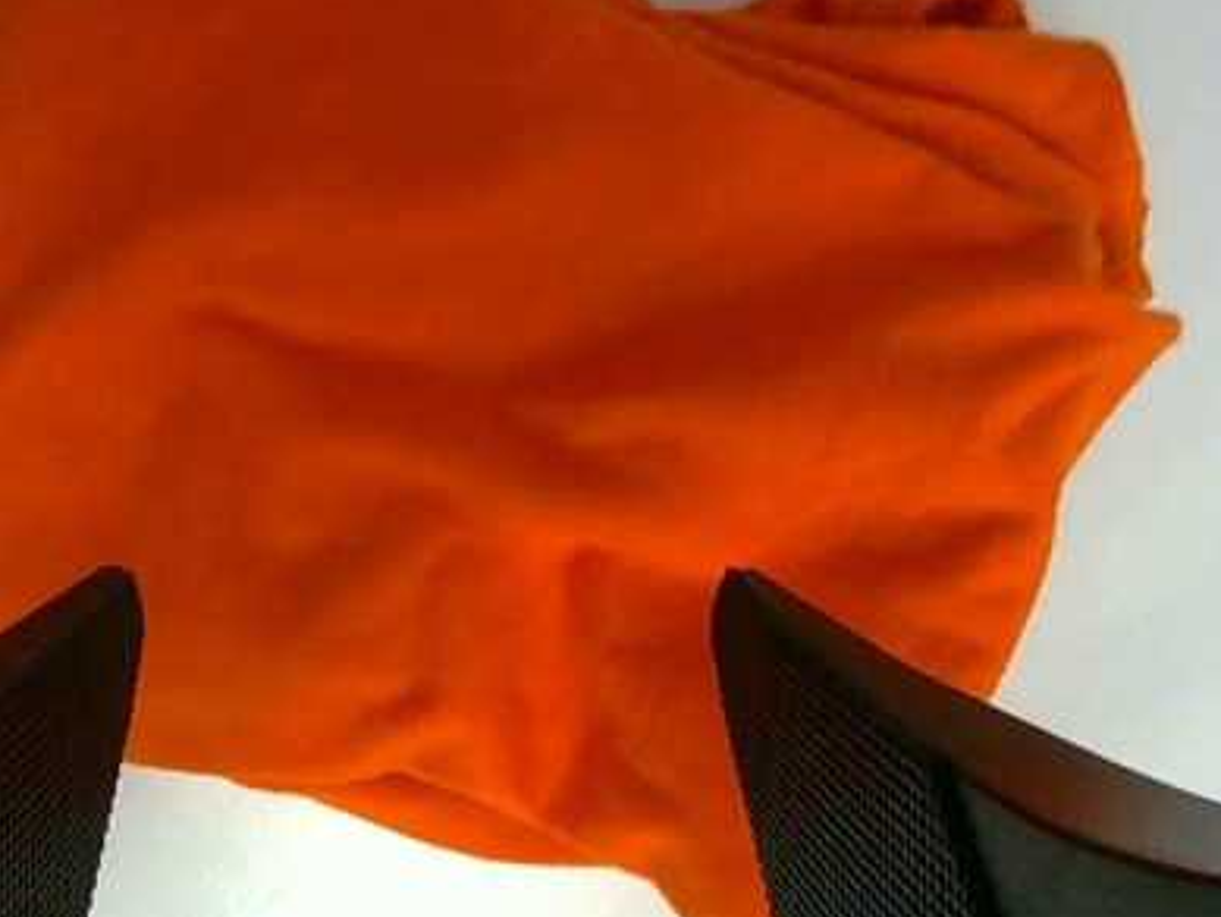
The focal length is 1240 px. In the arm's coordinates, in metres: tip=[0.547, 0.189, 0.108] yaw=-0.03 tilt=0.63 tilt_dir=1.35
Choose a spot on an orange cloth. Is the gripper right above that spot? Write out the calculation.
Orange cloth: at (425, 296)
Going straight down, the gripper lands at: (381, 471)
Offset right in the image ≈ 0.007 m
Offset up in the image ≈ 0.028 m
Image right, in the arm's axes = (cos(yaw), sin(yaw)) = (cos(-0.03), sin(-0.03)) = (1.000, -0.030)
Image up, in the arm's axes = (-sin(yaw), cos(yaw)) = (0.030, 1.000)
Move = offset right · image right + offset up · image up = 0.007 · (1.000, -0.030) + 0.028 · (0.030, 1.000) = (0.008, 0.028) m
Target = tip + move = (0.547, 0.189) + (0.008, 0.028) = (0.555, 0.217) m
Distance to move = √(0.008² + 0.028²) = 0.029 m
Lined up (within 0.02 m)? 0.029 ≥ 0.02, so no
